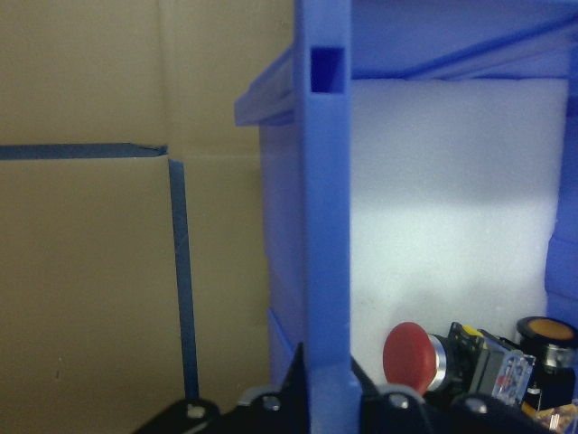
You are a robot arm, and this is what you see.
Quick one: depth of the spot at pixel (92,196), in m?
0.291 meters
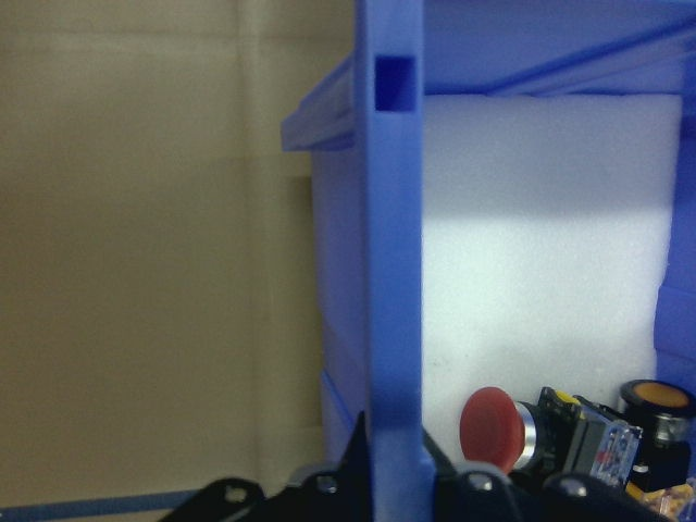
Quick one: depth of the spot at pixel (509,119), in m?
0.265 meters
